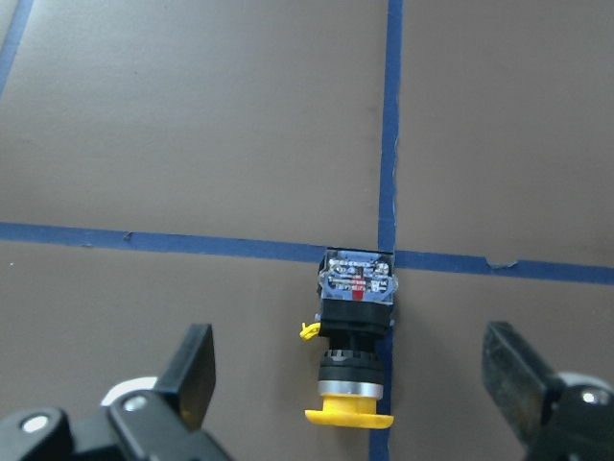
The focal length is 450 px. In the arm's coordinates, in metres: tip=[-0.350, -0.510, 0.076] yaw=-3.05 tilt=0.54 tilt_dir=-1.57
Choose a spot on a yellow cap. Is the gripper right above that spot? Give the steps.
Yellow cap: pixel (342, 410)
Spot straight below the gripper: (338, 346)
Gap right in the image ≈ 0.002 m
Gap up in the image ≈ -0.026 m
Image right, in the arm's axes = (cos(yaw), sin(yaw)) = (cos(-3.05), sin(-3.05)) = (-0.996, -0.091)
Image up, in the arm's axes = (-sin(yaw), cos(yaw)) = (0.091, -0.996)
Move = gap right × image right + gap up × image up = 0.002 × (-0.996, -0.091) + (-0.026) × (0.091, -0.996) = (-0.004, 0.026) m
Goal = tip + move = (-0.350, -0.510) + (-0.004, 0.026) = (-0.354, -0.484) m
Distance to move = √((-0.004)² + 0.026²) = 0.026 m
Lined up (within 0.02 m)? 0.026 ≥ 0.02, so no
